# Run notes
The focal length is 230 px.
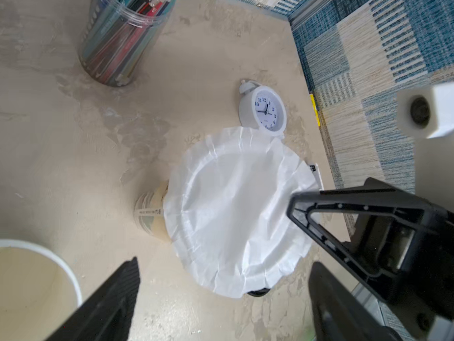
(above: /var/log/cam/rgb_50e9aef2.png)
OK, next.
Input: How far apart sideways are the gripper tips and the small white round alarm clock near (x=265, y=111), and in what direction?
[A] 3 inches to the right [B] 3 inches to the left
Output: [A]
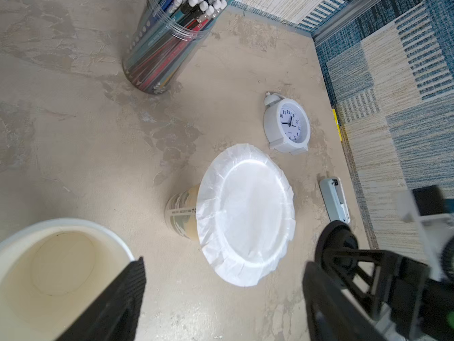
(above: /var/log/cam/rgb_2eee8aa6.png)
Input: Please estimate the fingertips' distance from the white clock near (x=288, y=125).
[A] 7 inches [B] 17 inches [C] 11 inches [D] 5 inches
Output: [B]
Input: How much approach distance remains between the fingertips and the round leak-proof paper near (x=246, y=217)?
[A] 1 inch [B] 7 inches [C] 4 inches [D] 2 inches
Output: [C]
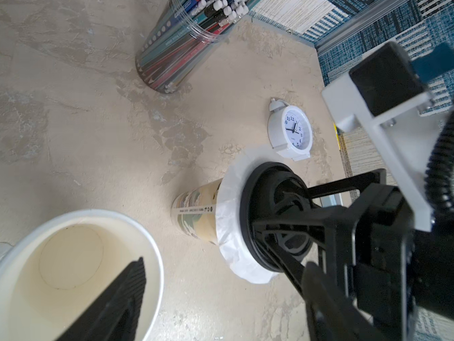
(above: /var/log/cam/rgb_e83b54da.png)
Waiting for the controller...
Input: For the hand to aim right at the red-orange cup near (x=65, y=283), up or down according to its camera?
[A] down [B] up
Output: [A]
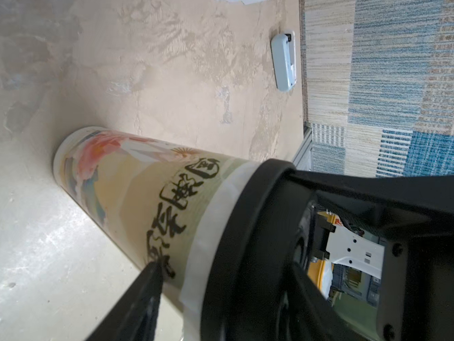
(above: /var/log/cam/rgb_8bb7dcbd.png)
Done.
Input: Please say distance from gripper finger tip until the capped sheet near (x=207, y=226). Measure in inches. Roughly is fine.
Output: 1 inch
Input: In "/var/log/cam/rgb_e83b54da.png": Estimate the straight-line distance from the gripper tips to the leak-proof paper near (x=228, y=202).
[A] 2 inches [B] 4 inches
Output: [B]
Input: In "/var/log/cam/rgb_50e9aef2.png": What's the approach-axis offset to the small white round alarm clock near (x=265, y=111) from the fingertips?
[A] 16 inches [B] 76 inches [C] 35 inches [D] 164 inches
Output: [A]
